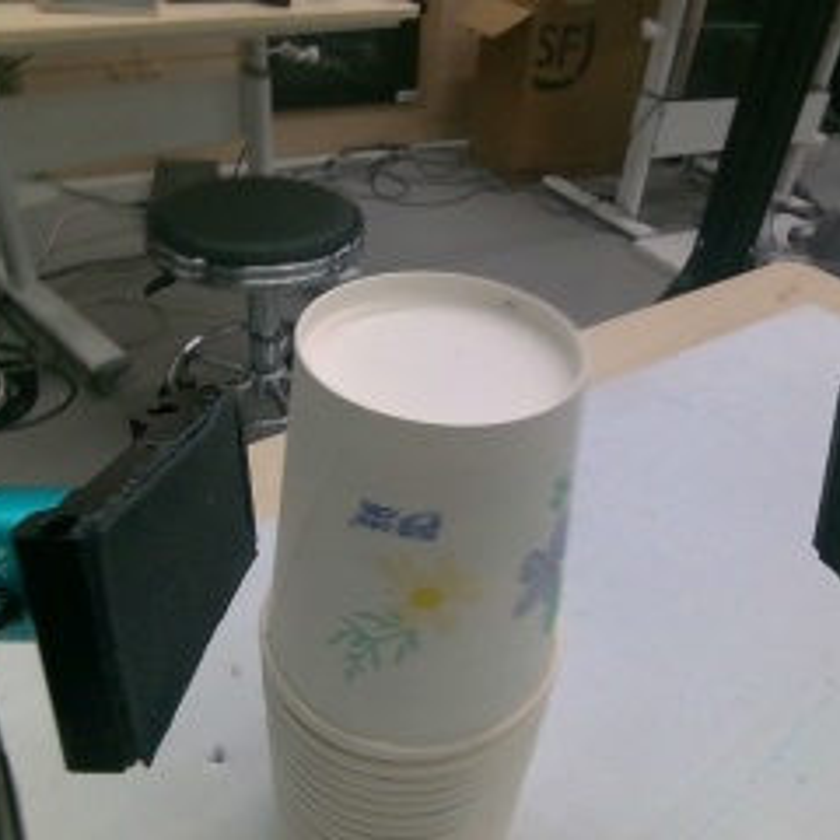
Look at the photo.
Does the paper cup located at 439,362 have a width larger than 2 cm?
Yes
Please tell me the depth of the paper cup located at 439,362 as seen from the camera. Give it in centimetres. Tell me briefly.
About 13.6 cm from the camera.
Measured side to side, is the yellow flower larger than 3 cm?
No
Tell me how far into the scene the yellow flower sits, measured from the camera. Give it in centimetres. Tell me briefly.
Its depth is about 13.5 cm.
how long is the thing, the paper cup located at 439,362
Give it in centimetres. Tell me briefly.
Best guess, 9.7 cm.
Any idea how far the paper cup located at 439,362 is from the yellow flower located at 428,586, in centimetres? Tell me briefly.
It's about 4.0 cm.
